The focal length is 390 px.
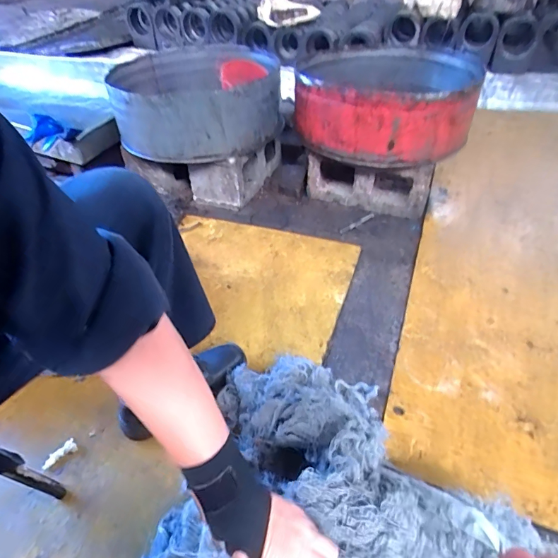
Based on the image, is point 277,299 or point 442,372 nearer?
point 442,372

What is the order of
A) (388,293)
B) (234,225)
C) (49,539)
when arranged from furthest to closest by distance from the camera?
(234,225), (388,293), (49,539)

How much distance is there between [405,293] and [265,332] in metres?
0.373

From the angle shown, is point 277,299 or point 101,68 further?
point 101,68

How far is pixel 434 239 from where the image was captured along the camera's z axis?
111.1cm

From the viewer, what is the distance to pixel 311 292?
1.017 metres

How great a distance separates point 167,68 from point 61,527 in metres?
1.507

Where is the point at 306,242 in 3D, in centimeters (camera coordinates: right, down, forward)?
(8.3, -10.9, 117.3)

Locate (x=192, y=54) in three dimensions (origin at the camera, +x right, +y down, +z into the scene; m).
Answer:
(-0.345, -0.898, 1.568)

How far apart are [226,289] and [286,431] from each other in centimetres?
47.4

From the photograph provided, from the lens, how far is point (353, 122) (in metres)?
1.080

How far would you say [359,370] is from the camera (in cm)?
84.1

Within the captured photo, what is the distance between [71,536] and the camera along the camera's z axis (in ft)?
2.054

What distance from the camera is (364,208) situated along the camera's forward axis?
4.130ft

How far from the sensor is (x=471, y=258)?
1046 millimetres

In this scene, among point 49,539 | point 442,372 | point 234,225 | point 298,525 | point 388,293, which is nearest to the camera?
point 298,525

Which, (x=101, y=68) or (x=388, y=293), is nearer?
(x=388, y=293)

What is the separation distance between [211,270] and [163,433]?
77.2 cm

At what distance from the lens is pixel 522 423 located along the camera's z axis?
0.733m

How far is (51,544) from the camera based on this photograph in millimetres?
621

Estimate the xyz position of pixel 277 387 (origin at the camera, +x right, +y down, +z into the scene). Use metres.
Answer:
(-0.002, 0.206, 0.746)

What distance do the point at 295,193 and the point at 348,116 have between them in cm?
32.1

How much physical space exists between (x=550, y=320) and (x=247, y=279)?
740 millimetres
